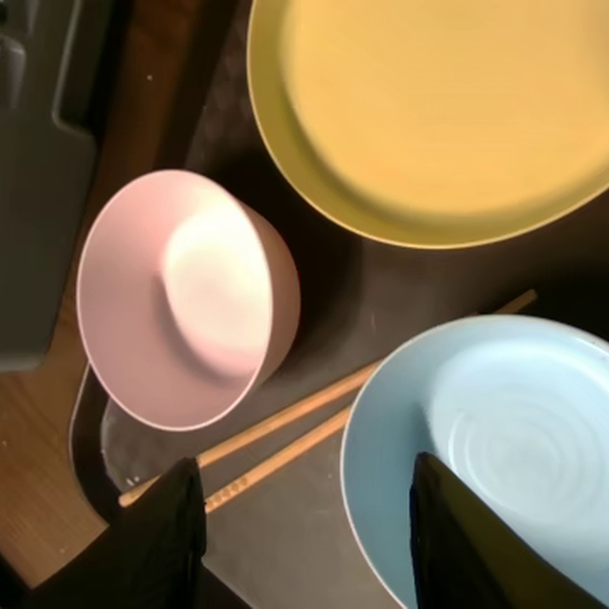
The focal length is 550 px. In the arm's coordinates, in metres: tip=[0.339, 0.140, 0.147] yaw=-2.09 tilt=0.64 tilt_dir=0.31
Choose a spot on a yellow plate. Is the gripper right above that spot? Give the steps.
Yellow plate: at (460, 112)
Spot straight below the gripper: (472, 383)
Offset right in the picture: about -0.007 m
Offset up in the picture: about 0.112 m
Picture right, in the arm's axes = (cos(yaw), sin(yaw)) = (cos(-2.09), sin(-2.09)) = (-0.496, -0.868)
Picture up, in the arm's axes = (-sin(yaw), cos(yaw)) = (0.868, -0.496)
Move = offset right * picture right + offset up * picture up = -0.007 * (-0.496, -0.868) + 0.112 * (0.868, -0.496) = (0.101, -0.049) m
Goal = tip + move = (0.339, 0.140) + (0.101, -0.049) = (0.440, 0.091) m
Length of the move = sqrt(0.101^2 + (-0.049)^2) = 0.112 m
Lined up (within 0.02 m)? 0.112 >= 0.02, so no
